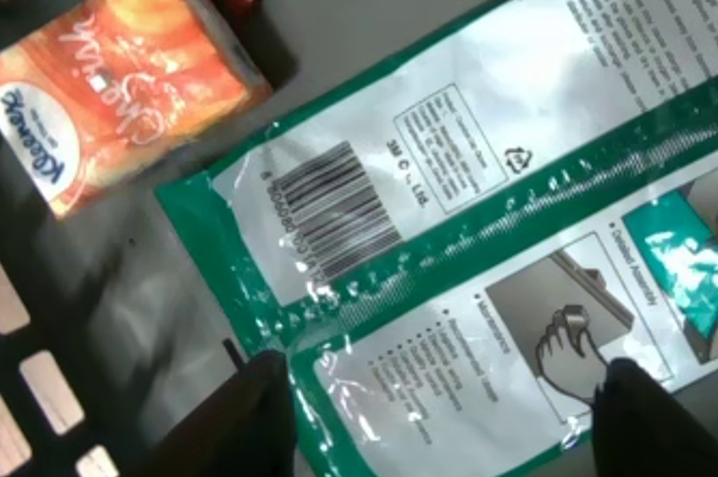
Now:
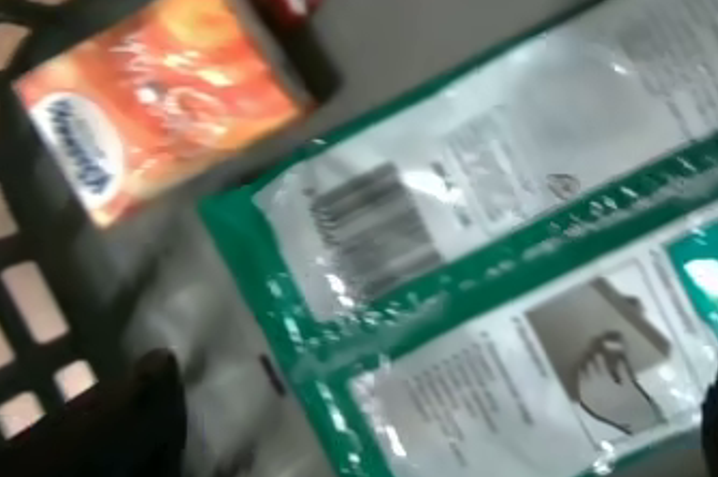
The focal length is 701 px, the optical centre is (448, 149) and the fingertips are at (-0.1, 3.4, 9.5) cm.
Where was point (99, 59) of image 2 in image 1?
[50, 48]
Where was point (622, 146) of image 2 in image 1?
[577, 118]
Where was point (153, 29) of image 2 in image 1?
[102, 16]
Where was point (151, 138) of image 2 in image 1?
[104, 126]
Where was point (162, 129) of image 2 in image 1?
[115, 117]
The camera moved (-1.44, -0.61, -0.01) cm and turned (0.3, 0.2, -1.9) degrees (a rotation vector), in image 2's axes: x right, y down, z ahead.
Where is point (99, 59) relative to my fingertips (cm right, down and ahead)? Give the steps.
Match in image 1: (50, 48)
Lens distortion: small
Corrected for the turn = (50, 48) rotated by (-0.3, -0.2, 1.9) degrees = (51, 38)
Disparity in x = 51 - 99 = -48 px
Pixels from centre = 51 - 448 = -397 px
Depth = (focal length * move right - pixels from centre * move ahead) / disparity = (701 * (-1.44) - (-397) * (-0.01)) / (-48) = (-1009.44 - 3.97) / (-48) = -1013.41 / (-48) = 21.1 cm
Right of the camera = (x - centre x) * depth / focal length = (99 - 448) * 21.1 / 701 = -10.5 cm
Down from the camera = (y - centre y) * depth / focal length = (59 - 149) * 21.1 / 701 = -2.7 cm
Offset = (right, down, depth) - fingertips = (-10.5, -2.7, 21.1) - (-0.1, 3.4, 9.5) = (-10.4, -6.1, 11.6) cm
Is that point where the fingertips would close? no
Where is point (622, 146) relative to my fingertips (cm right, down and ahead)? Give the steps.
Match in image 1: (577, 118)
Lens distortion: small
Corrected for the turn = (577, 118) rotated by (-0.3, -0.2, 1.9) degrees = (575, 126)
Disparity in x = 575 - 622 = -47 px
Pixels from centre = 575 - 448 = 127 px
Depth = (focal length * move right - pixels from centre * move ahead) / disparity = (701 * (-1.44) - 127 * (-0.01)) / (-47) = (-1009.44 - (-1.27)) / (-47) = -1008.17 / (-47) = 21.5 cm
Right of the camera = (x - centre x) * depth / focal length = (622 - 448) * 21.5 / 701 = 5.3 cm
Down from the camera = (y - centre y) * depth / focal length = (146 - 149) * 21.5 / 701 = -0.1 cm
Offset = (right, down, depth) - fingertips = (5.3, -0.1, 21.5) - (-0.1, 3.4, 9.5) = (5.4, -3.5, 12.0) cm
Is that point where the fingertips would close? no
